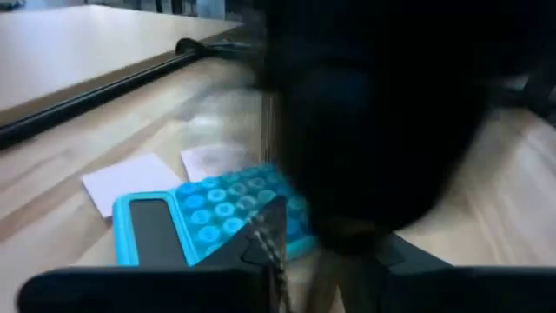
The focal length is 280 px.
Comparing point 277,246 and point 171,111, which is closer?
point 277,246

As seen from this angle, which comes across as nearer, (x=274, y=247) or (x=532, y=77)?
(x=274, y=247)

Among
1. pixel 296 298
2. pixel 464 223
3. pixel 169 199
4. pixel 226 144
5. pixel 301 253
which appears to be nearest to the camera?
pixel 296 298

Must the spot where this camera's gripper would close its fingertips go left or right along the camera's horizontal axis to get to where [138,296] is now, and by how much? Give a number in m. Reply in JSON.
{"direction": "left", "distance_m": 0.029}

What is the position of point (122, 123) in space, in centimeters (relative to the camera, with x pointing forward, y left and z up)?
(39.3, 22.3, 5.0)

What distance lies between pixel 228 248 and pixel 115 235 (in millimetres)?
178

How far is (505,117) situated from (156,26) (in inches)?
39.15

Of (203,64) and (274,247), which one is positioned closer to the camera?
(274,247)

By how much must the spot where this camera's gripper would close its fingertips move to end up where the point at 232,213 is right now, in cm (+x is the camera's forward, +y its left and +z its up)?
(11.8, 4.9, -2.5)

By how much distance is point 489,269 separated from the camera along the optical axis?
3.6 centimetres

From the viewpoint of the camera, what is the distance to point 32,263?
0.209 m

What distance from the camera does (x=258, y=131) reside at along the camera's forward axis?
15.82 inches

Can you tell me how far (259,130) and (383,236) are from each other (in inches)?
13.47

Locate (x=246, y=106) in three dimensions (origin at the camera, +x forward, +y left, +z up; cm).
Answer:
(47.0, 5.7, 8.8)

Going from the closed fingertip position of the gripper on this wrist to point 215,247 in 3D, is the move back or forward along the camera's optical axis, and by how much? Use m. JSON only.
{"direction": "forward", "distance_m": 0.090}

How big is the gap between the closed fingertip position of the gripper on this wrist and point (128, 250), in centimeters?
14.5

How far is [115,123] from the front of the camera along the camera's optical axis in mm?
394

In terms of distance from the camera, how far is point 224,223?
0.219 m

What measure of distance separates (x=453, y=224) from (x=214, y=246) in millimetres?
229

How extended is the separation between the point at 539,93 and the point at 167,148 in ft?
2.261

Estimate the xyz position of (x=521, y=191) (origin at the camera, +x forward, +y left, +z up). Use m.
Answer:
(0.327, -0.283, -0.038)

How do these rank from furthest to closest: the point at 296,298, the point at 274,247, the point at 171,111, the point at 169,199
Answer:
the point at 171,111 → the point at 169,199 → the point at 296,298 → the point at 274,247

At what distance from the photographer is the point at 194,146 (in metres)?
0.356

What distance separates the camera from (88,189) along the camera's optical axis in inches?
10.56

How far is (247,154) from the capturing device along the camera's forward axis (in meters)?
0.347

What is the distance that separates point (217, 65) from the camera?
0.639 meters
